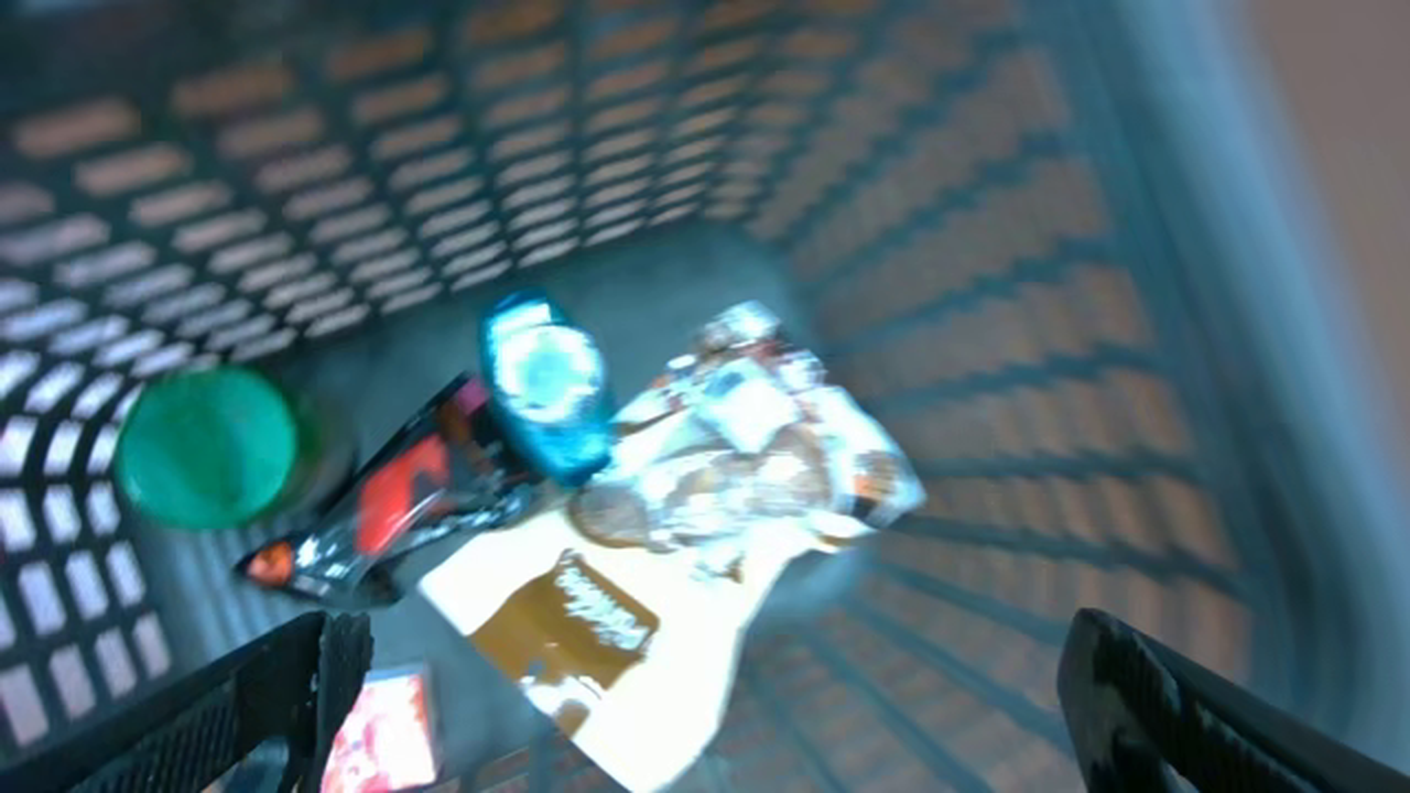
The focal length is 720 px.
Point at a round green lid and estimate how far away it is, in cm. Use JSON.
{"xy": [208, 441], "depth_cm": 28.5}
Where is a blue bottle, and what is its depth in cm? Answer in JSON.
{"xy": [545, 371], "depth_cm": 27.1}
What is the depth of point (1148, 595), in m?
0.226
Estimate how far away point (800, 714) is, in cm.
30.8
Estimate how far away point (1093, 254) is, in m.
0.210
